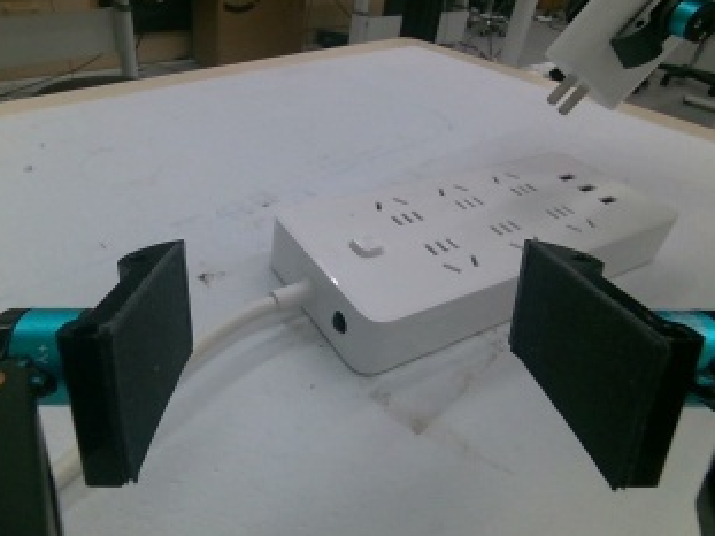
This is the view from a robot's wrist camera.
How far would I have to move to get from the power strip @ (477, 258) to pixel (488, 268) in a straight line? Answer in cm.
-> 0.7 centimeters
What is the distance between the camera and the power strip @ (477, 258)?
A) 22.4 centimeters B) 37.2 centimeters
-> A)
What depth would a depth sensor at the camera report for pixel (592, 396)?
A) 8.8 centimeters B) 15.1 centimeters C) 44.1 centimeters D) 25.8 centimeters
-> A)
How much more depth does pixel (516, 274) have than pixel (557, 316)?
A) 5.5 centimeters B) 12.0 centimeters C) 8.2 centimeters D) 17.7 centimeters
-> B)
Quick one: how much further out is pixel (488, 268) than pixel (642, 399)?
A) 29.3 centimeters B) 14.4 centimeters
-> B)
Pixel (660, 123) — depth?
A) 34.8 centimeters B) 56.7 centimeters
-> B)
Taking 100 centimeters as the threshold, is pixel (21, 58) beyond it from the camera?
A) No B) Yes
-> B)
